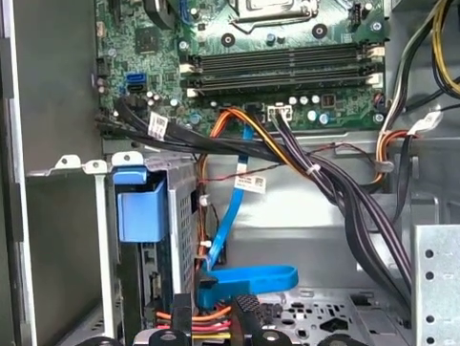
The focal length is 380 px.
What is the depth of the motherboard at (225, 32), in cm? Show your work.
Actual span ≈ 24.7 cm
Edge pixels: (96, 32), (387, 32)
Span in the image = 387 - 96 = 291 px
Distance = focal length · actual span / span in the image = 380 · 24.7 / 291 = 32.3 cm
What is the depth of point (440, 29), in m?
0.274
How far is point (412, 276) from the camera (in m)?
0.174
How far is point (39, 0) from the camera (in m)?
0.251
